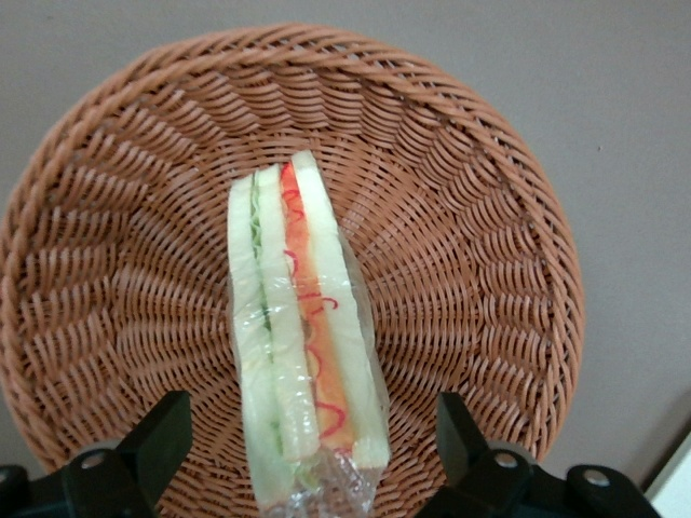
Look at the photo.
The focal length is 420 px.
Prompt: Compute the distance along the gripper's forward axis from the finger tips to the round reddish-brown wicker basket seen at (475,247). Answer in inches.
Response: 3.3 in

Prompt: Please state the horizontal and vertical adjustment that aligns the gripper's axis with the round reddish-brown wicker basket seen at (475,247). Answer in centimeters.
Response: right 8.5 cm, then up 4.9 cm

